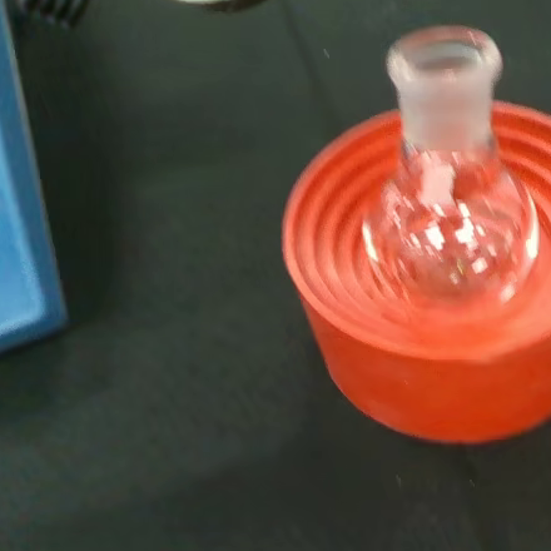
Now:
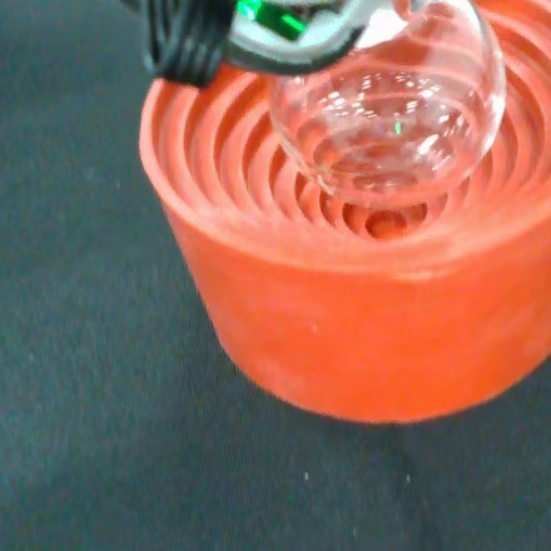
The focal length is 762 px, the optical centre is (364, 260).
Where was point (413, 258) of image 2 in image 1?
[477, 345]
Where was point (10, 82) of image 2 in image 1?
[153, 152]
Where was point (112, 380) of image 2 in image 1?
[256, 404]
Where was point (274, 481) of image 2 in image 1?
[377, 483]
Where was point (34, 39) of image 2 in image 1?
[167, 112]
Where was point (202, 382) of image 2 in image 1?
[321, 408]
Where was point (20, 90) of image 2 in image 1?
[162, 160]
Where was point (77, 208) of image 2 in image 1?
[217, 265]
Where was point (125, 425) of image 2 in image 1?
[269, 438]
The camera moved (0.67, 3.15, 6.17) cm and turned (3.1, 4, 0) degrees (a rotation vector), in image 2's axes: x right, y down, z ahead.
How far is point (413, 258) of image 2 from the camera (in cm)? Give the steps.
In image 1: (477, 345)
Lens distortion: small
With the camera's turn undone = (477, 345) rotated by (-3.1, -4, 0) degrees = (424, 386)
Shift in y = 386 - 258 = 128 px
Pixels from centre = 386 - 260 = 126 px
Depth = (focal length · move down - pixels from centre · move ahead) / shift = (762 · 3.15 - 126 · 6.17) / 128 = (2400.3 - 777.42) / 128 = 1622.88 / 128 = 12.7 cm
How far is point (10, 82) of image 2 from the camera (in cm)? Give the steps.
In image 1: (153, 152)
Lens distortion: small
With the camera's turn undone = (153, 152) rotated by (-3.1, -4, 0) degrees = (96, 192)
Shift in y = 192 - 82 = 110 px
Pixels from centre = 192 - 260 = -68 px
Depth = (focal length · move down - pixels from centre · move ahead) / shift = (762 · 3.15 - (-68) · 6.17) / 110 = (2400.3 - (-419.56)) / 110 = 2819.86 / 110 = 25.6 cm
